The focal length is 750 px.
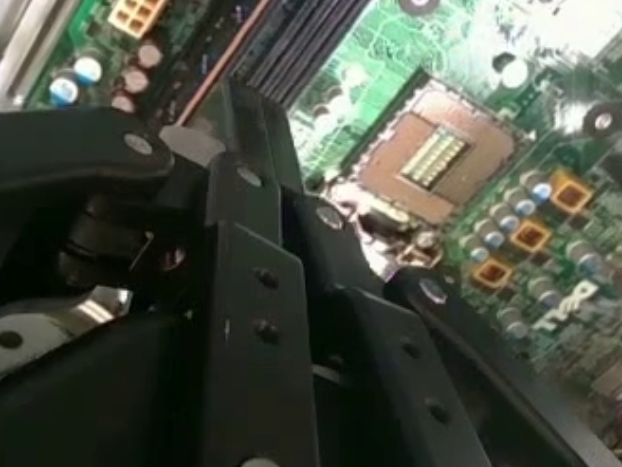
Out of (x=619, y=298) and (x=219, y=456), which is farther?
(x=619, y=298)

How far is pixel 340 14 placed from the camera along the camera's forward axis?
203 millimetres

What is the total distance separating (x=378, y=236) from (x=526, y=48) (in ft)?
0.246

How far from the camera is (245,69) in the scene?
213 mm

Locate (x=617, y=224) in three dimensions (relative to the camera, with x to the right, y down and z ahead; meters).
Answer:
(0.102, -0.004, 0.268)

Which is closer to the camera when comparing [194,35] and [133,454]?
[133,454]

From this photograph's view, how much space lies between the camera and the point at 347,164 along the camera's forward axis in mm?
239

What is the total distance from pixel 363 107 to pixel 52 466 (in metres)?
0.178

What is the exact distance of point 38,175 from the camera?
3.50 inches

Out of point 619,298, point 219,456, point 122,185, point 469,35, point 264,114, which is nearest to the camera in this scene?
point 219,456

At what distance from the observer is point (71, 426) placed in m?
0.069

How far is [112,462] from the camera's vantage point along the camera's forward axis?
0.225 feet

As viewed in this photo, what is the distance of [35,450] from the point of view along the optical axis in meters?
0.065

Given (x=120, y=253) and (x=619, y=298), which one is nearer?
(x=120, y=253)

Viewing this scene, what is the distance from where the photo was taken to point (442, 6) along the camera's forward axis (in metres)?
0.213

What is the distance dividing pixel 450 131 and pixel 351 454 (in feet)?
0.544

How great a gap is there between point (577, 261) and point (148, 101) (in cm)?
15.8

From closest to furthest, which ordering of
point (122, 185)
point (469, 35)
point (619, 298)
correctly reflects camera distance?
point (122, 185), point (469, 35), point (619, 298)

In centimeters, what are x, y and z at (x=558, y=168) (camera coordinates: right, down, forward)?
(7.8, -2.2, 25.0)

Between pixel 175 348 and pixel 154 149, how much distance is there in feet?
0.122

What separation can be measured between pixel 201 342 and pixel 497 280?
0.665 feet

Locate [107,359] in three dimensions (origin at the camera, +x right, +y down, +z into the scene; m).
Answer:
(-0.022, 0.013, 0.079)

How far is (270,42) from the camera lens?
0.209 meters
